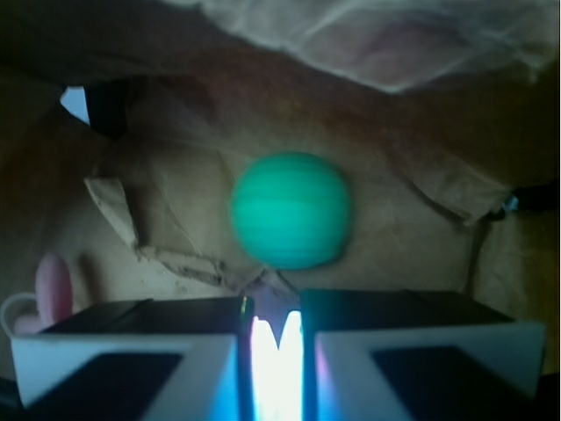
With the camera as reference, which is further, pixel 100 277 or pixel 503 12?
pixel 100 277

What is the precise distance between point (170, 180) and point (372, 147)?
0.263ft

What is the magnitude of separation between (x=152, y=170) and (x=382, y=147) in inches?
3.56

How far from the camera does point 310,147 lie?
0.399 feet

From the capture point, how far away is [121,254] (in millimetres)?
118

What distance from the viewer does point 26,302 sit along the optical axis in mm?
101

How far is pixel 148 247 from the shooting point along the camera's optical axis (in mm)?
87

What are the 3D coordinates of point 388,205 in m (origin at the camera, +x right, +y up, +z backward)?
(0.043, 0.002, -0.117)

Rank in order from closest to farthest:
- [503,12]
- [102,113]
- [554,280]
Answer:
[503,12], [554,280], [102,113]

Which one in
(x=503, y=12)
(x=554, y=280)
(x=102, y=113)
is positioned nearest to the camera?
(x=503, y=12)

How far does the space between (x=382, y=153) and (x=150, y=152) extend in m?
0.094

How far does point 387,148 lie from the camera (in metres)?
0.114

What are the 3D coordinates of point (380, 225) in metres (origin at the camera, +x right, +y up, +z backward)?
(0.039, -0.006, -0.115)

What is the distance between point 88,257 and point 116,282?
1.6 cm

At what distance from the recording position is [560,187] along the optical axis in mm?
74

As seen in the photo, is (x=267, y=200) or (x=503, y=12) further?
(x=267, y=200)

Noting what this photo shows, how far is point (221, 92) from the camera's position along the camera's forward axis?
0.368 ft

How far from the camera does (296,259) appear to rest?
0.305 ft

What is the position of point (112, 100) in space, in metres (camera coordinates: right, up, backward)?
(-0.068, 0.044, -0.111)

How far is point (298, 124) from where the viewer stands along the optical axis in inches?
4.65

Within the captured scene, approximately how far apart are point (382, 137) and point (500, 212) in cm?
4.8

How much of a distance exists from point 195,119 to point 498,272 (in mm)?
127

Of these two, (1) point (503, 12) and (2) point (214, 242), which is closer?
(1) point (503, 12)
